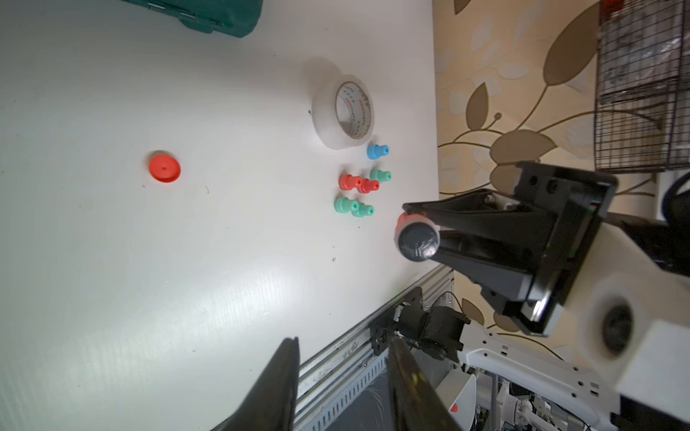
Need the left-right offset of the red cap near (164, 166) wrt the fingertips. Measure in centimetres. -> Estimate: 18.5 cm to the left.
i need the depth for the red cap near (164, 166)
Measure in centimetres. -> 24.7 cm.
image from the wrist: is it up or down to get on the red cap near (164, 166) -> It has to go up to point at the red cap near (164, 166).
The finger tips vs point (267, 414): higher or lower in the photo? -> In the photo, the finger tips appear higher than point (267, 414).
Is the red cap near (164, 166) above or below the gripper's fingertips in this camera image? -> The red cap near (164, 166) appears above the gripper's fingertips in the camera image.
